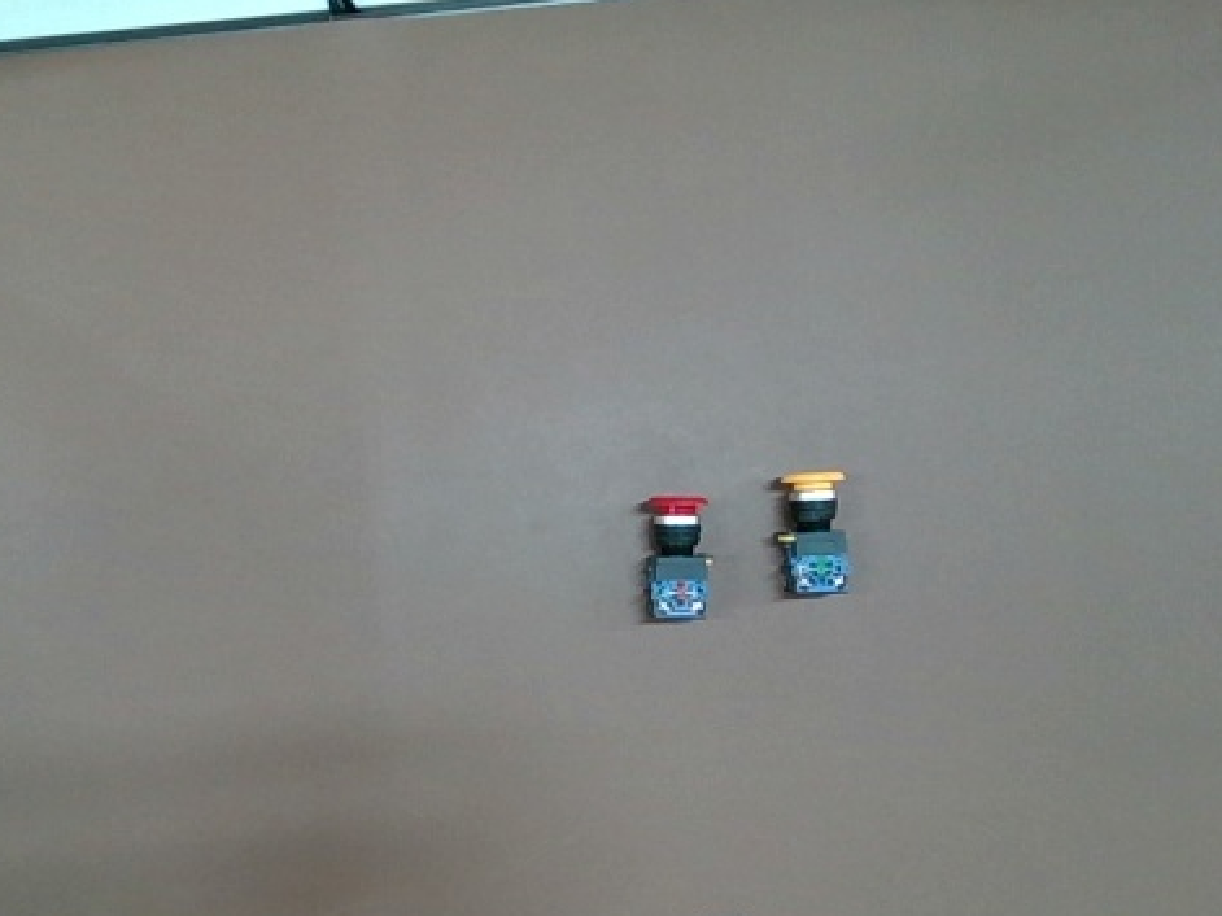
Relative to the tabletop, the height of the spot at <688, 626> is 0 cm.
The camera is 65 cm above the tabletop.
